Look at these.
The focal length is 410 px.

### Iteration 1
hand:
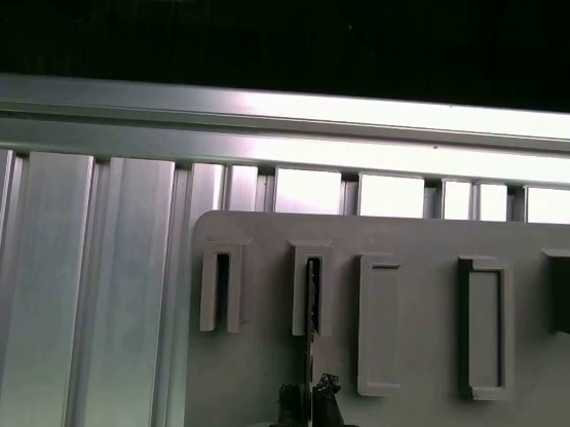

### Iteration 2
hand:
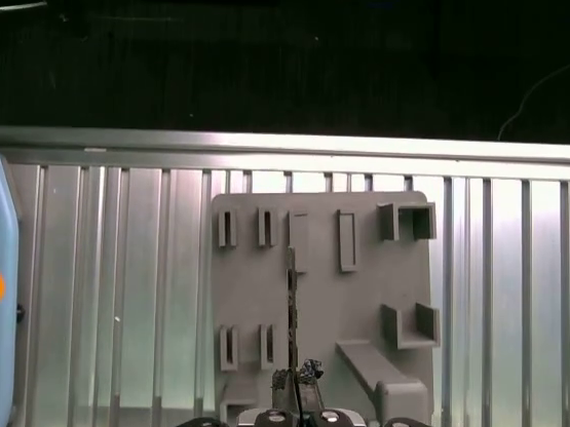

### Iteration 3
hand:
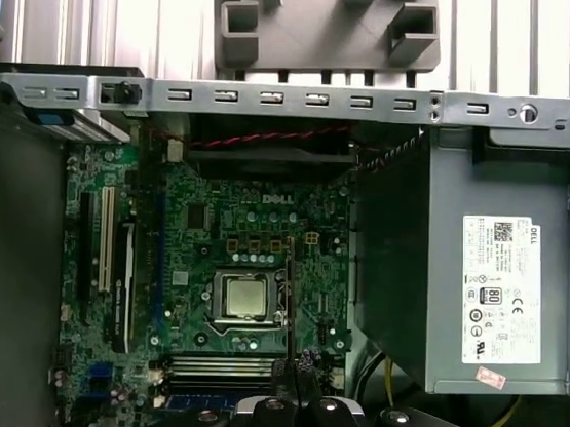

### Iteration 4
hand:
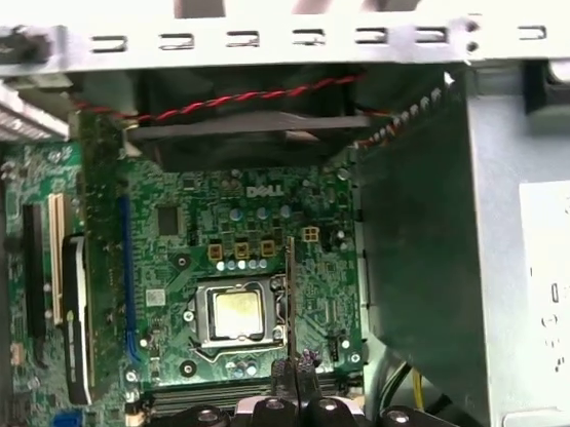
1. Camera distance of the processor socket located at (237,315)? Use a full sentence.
The processor socket located at (237,315) is at a depth of 11.0 inches.
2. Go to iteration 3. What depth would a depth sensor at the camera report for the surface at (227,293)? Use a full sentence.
The camera depth at the surface at (227,293) is 13.4 inches.
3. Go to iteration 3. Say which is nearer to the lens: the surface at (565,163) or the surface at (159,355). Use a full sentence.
Of the surface at (565,163) and the surface at (159,355), the shallower in depth is the surface at (565,163).
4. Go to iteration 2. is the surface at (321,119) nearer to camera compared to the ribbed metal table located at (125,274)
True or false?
false
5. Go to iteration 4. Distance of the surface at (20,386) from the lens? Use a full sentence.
The camera sees the surface at (20,386) at a depth of 10.5 inches.
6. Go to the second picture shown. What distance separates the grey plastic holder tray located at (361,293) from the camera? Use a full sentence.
The grey plastic holder tray located at (361,293) sits 15.3 inches from the camera.
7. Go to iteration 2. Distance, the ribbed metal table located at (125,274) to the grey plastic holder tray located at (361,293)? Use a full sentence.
The real-world distance between the ribbed metal table located at (125,274) and the grey plastic holder tray located at (361,293) is approximately 8.8 inches.
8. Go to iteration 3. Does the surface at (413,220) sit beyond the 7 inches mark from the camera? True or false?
true
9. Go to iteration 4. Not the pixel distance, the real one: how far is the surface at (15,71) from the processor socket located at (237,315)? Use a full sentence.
The surface at (15,71) and the processor socket located at (237,315) are 7.9 inches apart.
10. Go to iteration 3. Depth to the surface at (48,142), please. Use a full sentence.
From the lens, the surface at (48,142) is about 12.2 inches away.
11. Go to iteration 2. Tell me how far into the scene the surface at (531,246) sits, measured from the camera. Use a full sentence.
The camera depth at the surface at (531,246) is 16.1 inches.
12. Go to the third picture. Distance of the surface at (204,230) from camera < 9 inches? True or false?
false
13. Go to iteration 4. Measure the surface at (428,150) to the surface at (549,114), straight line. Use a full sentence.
The distance separating the surface at (428,150) and the surface at (549,114) is roughly 1.9 inches.
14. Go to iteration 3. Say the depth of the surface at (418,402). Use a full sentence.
From where the picture was taken, the surface at (418,402) is about 14.4 inches away.
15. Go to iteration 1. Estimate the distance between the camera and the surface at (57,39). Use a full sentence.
Relative to the camera, the surface at (57,39) sits at a depth of 37.8 inches.
